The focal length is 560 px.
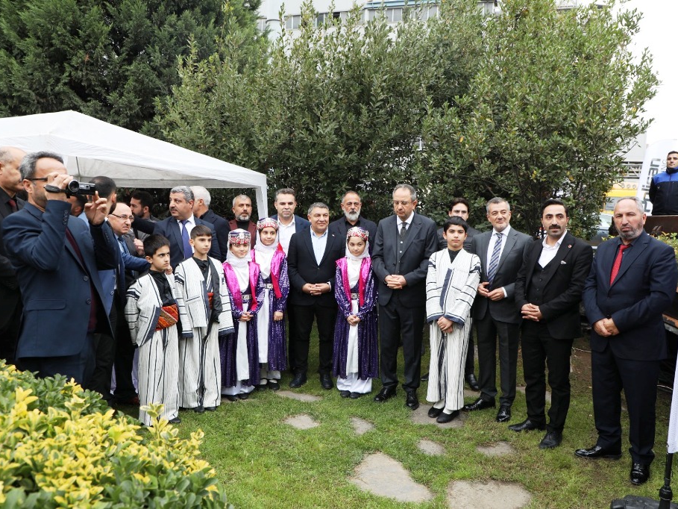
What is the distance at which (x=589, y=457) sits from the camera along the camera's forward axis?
4282mm

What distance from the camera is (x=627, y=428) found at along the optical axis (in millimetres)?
4947

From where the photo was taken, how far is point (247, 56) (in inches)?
400

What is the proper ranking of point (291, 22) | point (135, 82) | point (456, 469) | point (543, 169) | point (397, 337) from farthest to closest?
point (291, 22)
point (135, 82)
point (543, 169)
point (397, 337)
point (456, 469)

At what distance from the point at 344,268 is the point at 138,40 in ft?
23.7

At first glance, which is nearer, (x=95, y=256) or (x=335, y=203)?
(x=95, y=256)

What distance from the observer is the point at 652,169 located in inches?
409

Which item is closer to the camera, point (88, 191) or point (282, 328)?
point (88, 191)

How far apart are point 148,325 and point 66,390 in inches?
90.2

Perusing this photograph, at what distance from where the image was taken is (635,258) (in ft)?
13.1

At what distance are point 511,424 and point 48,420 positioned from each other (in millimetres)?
4033

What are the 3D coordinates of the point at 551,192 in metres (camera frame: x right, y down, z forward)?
(2.72, -0.80, 7.15)

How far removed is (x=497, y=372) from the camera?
684 cm

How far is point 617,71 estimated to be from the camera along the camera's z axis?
6.89 metres

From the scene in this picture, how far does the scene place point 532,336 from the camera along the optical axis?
476 centimetres

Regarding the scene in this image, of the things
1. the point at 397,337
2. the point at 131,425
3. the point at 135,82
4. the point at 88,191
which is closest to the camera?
the point at 131,425

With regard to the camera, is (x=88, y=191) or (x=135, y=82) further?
(x=135, y=82)

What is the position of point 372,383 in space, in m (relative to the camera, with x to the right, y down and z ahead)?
(0.37, 1.43, 6.19)

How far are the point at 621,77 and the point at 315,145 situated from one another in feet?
13.2

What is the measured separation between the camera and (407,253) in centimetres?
558

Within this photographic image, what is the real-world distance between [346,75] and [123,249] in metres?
4.07

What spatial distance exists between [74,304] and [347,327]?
3.06 metres

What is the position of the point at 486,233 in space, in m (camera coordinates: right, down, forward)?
(1.44, -0.21, 5.44)
